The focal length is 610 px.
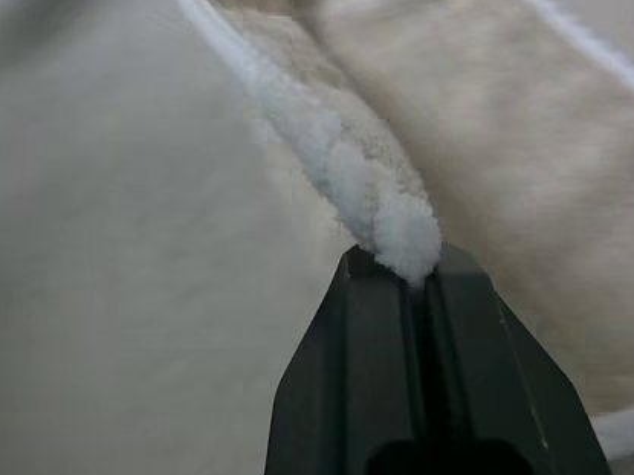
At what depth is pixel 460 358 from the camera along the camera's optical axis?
0.214 ft

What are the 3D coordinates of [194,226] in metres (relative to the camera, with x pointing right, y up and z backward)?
(-0.043, 0.004, -0.216)

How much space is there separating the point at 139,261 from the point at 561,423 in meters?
0.177

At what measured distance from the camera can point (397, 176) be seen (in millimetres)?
82

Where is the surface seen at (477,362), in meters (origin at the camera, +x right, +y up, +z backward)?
(0.017, -0.013, -0.065)

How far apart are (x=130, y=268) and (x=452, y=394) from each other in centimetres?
17.2

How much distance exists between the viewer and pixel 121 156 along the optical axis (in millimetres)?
245

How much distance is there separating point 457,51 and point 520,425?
0.176 metres

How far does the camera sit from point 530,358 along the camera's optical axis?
67 mm

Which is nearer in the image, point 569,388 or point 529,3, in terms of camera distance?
point 569,388

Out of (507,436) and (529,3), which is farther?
(529,3)

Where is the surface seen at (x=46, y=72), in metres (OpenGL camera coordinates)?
(-0.133, 0.081, -0.295)

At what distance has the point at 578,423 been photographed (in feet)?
0.206

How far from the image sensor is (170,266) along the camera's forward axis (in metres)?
0.211

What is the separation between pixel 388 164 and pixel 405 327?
0.083ft

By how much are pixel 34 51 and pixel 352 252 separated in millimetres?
290

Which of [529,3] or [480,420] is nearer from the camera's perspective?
[480,420]

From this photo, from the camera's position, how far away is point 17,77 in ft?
0.983

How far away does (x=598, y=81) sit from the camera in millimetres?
190

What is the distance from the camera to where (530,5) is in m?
0.216
